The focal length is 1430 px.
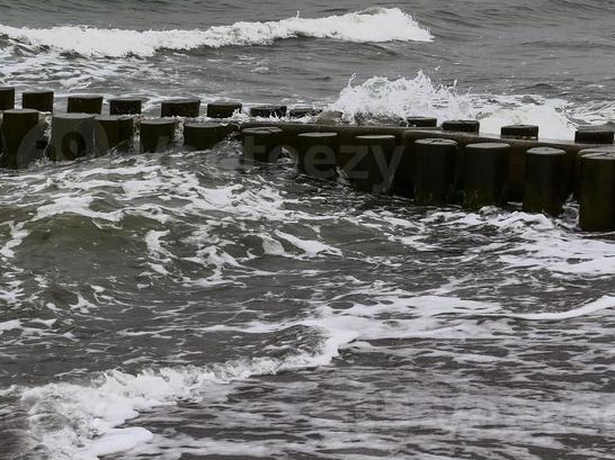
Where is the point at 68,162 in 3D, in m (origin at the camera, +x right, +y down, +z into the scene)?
(-1.74, -0.49, 10.44)

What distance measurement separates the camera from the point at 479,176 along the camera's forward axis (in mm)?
9286

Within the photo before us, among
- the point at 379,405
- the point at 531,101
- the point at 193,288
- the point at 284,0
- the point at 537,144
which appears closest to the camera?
the point at 379,405

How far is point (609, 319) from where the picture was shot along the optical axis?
6685mm

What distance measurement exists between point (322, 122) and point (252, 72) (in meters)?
8.70

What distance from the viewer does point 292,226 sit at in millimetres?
8813

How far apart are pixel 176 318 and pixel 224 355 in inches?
30.4

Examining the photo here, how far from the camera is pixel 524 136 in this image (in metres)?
9.85

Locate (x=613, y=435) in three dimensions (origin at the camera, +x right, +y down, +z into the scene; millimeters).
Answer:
(1077, 725, 5018)

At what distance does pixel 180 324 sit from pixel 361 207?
2.84 metres

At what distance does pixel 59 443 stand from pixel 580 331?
257cm

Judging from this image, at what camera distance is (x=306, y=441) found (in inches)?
200

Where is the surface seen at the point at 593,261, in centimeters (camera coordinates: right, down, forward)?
(160, 18, 798)

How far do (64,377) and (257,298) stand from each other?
5.45 ft

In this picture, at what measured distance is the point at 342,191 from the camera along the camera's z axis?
970 centimetres

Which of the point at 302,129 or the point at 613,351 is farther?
the point at 302,129

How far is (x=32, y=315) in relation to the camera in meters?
6.94

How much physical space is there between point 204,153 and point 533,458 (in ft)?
18.3

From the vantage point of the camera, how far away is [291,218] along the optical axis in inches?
353

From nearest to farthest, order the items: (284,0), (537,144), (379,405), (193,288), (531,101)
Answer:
(379,405), (193,288), (537,144), (531,101), (284,0)

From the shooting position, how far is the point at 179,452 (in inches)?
197

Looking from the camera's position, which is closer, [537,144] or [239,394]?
[239,394]
